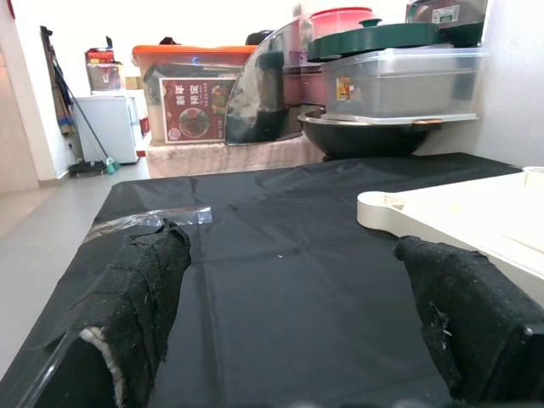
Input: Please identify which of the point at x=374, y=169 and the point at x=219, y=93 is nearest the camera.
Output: the point at x=374, y=169
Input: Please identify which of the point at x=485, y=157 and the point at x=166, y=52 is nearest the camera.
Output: the point at x=485, y=157
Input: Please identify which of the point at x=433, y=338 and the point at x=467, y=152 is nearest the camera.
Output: the point at x=433, y=338
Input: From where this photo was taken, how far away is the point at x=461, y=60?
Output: 26.4in
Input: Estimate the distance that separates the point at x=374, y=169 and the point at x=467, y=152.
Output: 10.9in
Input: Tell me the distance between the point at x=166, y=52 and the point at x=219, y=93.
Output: 6.4in
